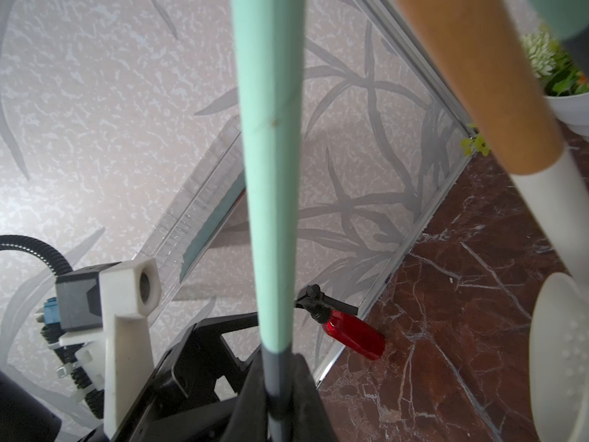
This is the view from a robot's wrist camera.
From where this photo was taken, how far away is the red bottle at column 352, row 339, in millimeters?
400 mm
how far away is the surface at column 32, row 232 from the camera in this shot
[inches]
14.5 in
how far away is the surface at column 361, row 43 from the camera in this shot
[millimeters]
472 mm
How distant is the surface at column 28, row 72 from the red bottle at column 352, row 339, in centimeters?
60.9 cm
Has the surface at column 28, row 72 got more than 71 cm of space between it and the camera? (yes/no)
no
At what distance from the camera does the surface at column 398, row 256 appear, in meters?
0.533 m
